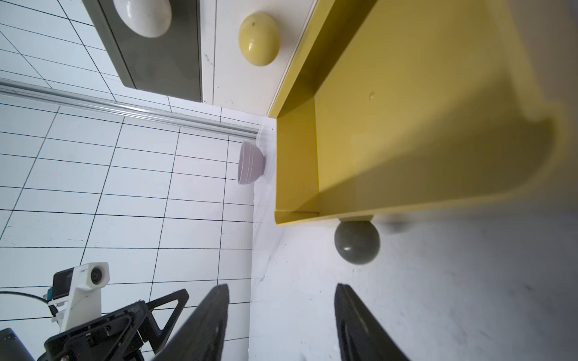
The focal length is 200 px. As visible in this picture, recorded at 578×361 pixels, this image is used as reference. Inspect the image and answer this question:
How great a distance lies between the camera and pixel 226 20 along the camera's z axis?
139mm

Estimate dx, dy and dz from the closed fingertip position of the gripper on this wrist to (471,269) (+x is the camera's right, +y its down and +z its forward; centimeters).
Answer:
(9.3, -1.0, 0.4)

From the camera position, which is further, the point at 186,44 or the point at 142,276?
the point at 142,276

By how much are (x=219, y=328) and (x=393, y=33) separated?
19.9cm

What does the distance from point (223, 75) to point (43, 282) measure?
25.39 inches

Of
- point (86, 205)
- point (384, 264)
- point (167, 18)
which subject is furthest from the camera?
point (86, 205)

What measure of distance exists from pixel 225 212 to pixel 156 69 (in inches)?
20.49

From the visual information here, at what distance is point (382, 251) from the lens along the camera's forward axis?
15.1cm

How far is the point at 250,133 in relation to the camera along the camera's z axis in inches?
30.27

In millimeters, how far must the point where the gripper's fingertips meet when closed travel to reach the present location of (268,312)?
369

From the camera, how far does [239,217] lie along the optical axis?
665mm

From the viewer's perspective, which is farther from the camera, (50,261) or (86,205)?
(86,205)

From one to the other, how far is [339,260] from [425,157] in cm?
12.1

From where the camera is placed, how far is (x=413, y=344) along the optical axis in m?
0.123

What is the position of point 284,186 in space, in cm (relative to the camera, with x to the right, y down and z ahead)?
(0.3, 0.6, 22.3)

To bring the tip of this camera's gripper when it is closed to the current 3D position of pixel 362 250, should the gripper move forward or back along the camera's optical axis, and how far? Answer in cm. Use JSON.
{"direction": "forward", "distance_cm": 2.9}

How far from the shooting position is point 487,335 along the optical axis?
0.300 feet

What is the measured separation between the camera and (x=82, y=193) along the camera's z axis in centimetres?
54.8

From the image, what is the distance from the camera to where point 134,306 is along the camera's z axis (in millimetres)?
246

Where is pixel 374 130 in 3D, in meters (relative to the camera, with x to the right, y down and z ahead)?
(0.072, -0.037, 0.157)

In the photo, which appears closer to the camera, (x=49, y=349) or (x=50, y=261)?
(x=49, y=349)

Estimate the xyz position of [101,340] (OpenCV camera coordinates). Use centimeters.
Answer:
(-19.1, 15.8, 21.3)

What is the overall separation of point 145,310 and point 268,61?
1.002 ft

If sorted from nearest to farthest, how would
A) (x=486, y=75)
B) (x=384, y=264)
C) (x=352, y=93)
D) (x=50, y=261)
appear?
1. (x=486, y=75)
2. (x=384, y=264)
3. (x=352, y=93)
4. (x=50, y=261)

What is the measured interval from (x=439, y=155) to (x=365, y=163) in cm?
5.7

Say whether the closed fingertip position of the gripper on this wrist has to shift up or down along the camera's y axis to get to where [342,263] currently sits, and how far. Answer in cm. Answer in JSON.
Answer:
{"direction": "down", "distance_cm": 2.4}

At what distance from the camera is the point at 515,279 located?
8.5 centimetres
